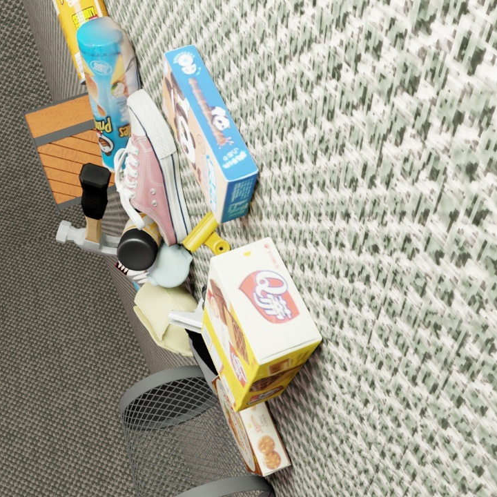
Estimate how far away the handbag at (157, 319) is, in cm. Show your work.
Opposite edges: (181, 286), (181, 355)
Real span across the line of sight ≈ 11.4 cm
Span in pixels = 355 − 286 = 69 px
Focal length ≈ 630 px
Distance = focal length × real span / span in pixels = 630 × 11.4 / 69 = 104.1 cm
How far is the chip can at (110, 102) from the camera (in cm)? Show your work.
Opposite edges: (83, 23), (113, 168)
Real span across the line of sight ≈ 21.4 cm
Span in pixels = √((113 − 83)² + (168 − 23)²) = 148 px
Distance = focal length × real span / span in pixels = 630 × 21.4 / 148 = 91.1 cm
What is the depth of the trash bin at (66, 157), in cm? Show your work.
Opposite edges: (45, 106), (78, 203)
Real span across the line of sight ≈ 17.9 cm
Span in pixels = √((78 − 45)² + (203 − 106)²) = 102 px
Distance = focal length × real span / span in pixels = 630 × 17.9 / 102 = 110.6 cm
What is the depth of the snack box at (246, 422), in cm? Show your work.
Opposite edges: (218, 378), (260, 474)
Real span across the line of sight ≈ 14.8 cm
Span in pixels = √((260 − 218)² + (474 − 378)²) = 105 px
Distance = focal length × real span / span in pixels = 630 × 14.8 / 105 = 88.8 cm
